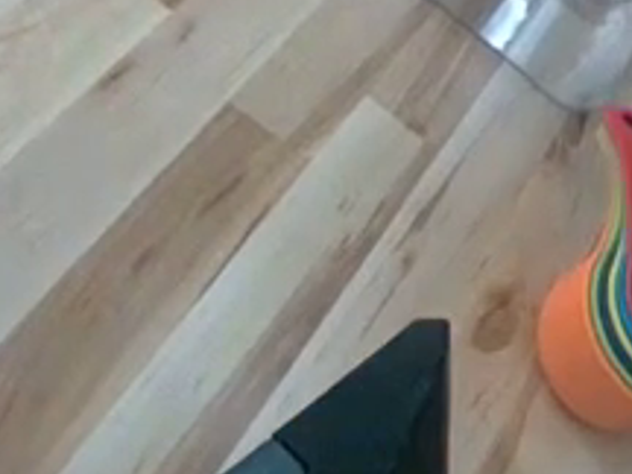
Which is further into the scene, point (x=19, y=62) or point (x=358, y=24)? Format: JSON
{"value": "point (x=358, y=24)"}

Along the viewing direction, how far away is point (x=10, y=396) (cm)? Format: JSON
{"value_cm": 35.0}

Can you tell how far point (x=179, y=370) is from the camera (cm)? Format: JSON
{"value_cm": 37.1}

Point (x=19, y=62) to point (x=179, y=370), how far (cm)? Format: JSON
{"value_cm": 13.9}

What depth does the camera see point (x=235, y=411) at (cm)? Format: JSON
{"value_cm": 37.2}

